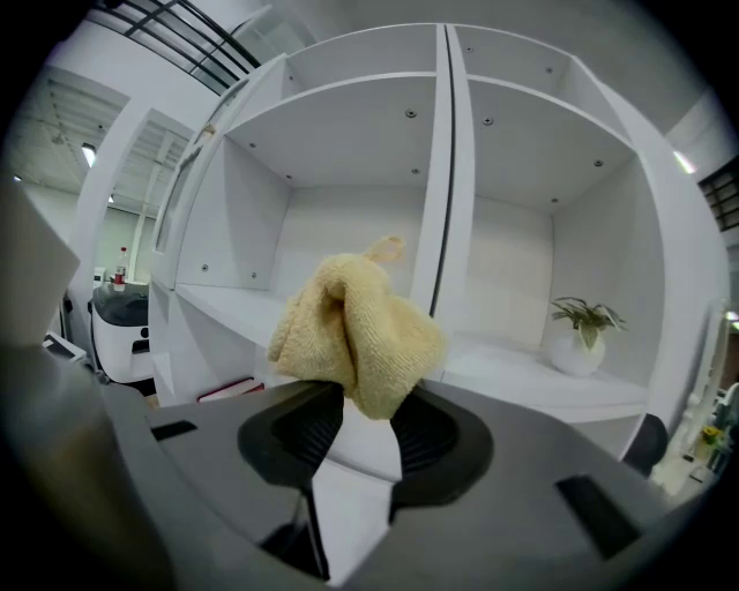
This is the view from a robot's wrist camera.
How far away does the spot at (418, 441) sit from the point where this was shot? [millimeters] 65 millimeters
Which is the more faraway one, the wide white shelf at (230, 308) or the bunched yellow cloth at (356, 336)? The wide white shelf
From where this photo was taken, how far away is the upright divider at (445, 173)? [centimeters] 11 centimeters
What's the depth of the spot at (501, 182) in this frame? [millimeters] 244 millimeters
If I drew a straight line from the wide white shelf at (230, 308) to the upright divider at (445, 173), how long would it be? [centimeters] 26 centimeters
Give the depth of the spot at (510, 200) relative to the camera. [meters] 0.28 meters
